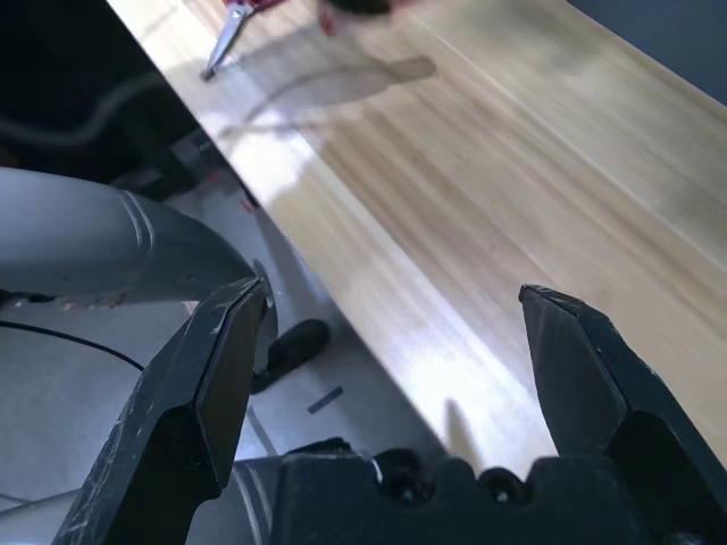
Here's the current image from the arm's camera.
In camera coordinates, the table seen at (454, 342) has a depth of 10.4 inches.
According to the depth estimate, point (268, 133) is 13.3 inches from the camera.
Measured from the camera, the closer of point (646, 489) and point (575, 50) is point (646, 489).
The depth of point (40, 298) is 13.1 inches.
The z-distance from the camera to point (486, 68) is 13.4 inches.
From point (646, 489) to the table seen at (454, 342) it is 7.5 inches.
